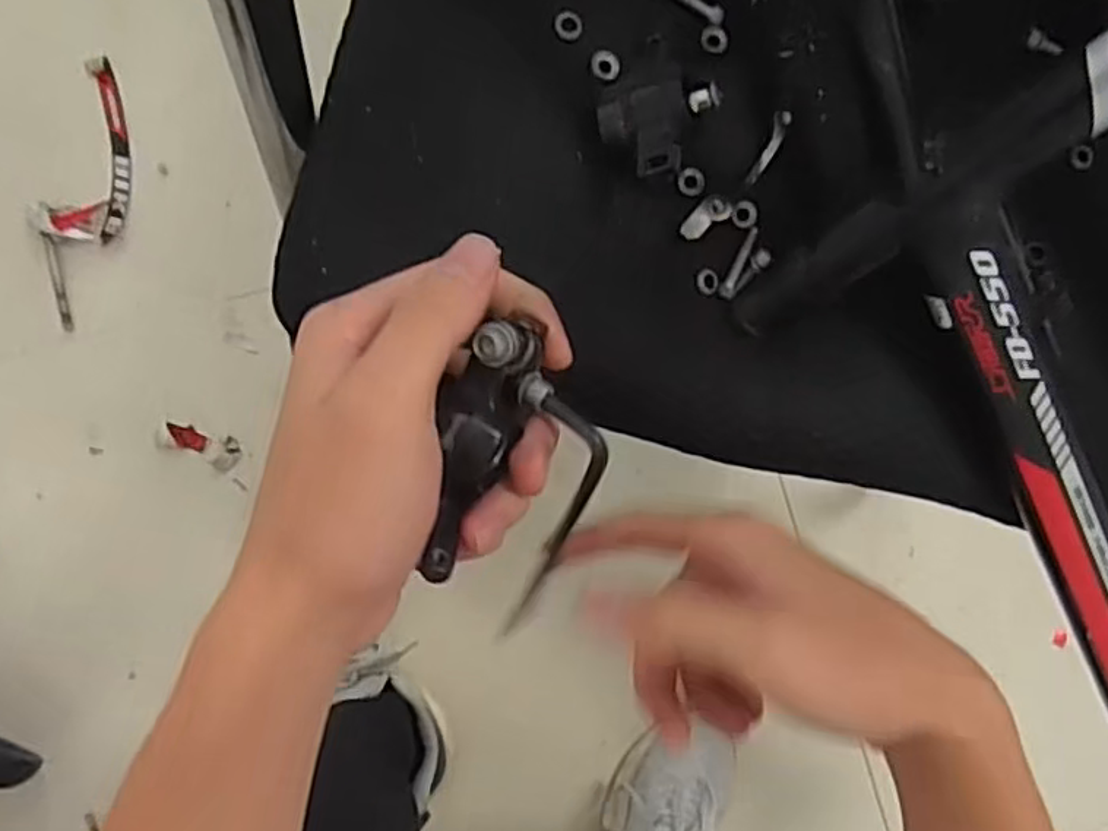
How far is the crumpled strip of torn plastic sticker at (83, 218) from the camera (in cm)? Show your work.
Edges: (107, 57), (67, 332)
Physical span ≈ 24.8 cm
Span in pixels = √((107 − 67)² + (332 − 57)²) = 278 px
Focal length ≈ 820 px
Distance = focal length × physical span ÷ span in pixels = 820 × 24.8 ÷ 278 = 73.2 cm
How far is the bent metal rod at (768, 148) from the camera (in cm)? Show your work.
Edges: (786, 111), (749, 189)
Physical span ≈ 3.8 cm
Span in pixels = √((786 − 749)² + (189 − 111)²) = 86 px
Distance = focal length × physical span ÷ span in pixels = 820 × 3.8 ÷ 86 = 36.2 cm
